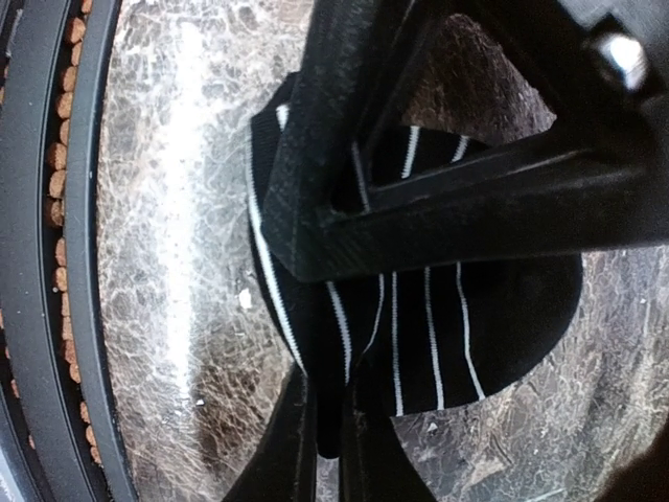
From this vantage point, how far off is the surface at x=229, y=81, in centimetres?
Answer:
about 8.3 centimetres
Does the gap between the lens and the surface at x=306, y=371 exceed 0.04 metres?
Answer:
yes
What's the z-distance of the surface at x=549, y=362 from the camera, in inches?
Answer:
about 4.1 inches
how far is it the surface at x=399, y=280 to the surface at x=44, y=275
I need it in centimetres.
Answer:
about 10.2 centimetres
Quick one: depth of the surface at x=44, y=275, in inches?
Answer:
about 3.3 inches
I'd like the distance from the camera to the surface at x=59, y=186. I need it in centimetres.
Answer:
about 8.2 centimetres
